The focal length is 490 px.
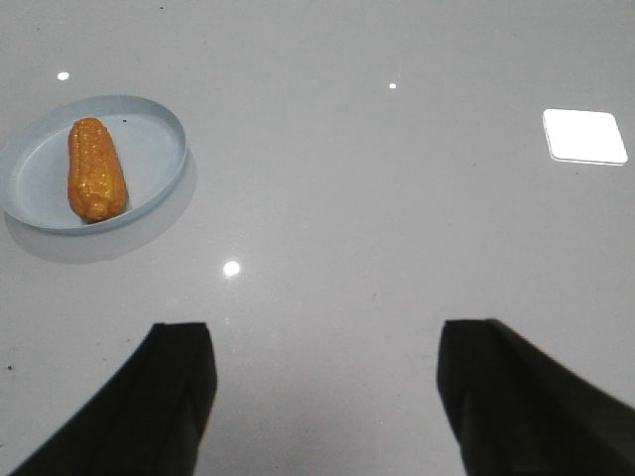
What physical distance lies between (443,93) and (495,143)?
0.092 meters

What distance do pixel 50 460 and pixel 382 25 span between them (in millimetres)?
667

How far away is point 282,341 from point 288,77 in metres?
0.336

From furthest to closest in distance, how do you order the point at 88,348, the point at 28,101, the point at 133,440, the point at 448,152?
1. the point at 28,101
2. the point at 448,152
3. the point at 88,348
4. the point at 133,440

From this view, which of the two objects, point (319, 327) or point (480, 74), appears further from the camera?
point (480, 74)

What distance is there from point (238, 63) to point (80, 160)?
9.35 inches

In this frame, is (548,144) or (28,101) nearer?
(548,144)

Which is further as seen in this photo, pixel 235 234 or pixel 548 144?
pixel 548 144

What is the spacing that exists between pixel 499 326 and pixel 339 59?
1.812 ft

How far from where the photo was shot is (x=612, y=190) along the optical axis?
0.473 meters

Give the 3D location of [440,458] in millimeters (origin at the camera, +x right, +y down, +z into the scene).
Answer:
(85, 157, 332)

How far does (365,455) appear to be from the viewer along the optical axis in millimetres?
334

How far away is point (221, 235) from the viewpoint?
1.470 ft

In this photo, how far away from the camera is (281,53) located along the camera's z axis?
61.8 centimetres

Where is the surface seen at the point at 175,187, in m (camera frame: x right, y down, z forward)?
(-0.138, -0.038, 0.486)

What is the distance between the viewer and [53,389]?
365 millimetres

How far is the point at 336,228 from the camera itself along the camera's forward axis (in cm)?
45.0

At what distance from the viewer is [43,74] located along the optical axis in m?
0.599

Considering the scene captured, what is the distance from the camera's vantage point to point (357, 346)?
1.251 ft

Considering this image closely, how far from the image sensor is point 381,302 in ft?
1.324

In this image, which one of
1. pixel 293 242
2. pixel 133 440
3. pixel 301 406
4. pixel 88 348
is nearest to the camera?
pixel 133 440

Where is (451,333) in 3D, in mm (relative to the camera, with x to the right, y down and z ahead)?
(29, 23, 104)

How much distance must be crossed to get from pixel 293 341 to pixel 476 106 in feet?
1.126
